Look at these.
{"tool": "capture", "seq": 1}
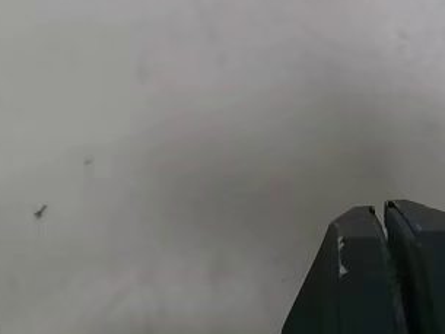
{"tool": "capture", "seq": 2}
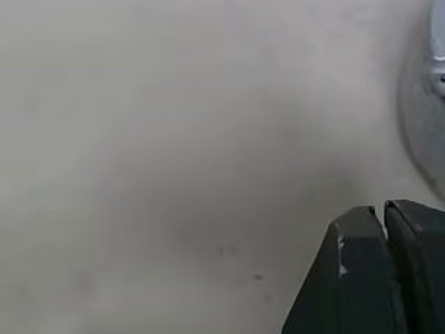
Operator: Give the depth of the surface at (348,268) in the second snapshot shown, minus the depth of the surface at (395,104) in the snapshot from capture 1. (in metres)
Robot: -0.057
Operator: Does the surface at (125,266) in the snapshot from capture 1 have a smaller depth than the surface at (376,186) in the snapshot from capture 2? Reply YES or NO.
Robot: YES.
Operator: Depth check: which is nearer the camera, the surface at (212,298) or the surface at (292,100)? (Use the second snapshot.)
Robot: surface at (212,298)
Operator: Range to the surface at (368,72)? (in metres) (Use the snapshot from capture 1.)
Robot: 0.133
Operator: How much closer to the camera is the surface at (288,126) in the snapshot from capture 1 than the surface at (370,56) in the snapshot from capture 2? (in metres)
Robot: 0.027
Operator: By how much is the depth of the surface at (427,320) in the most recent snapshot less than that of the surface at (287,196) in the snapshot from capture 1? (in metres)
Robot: 0.056
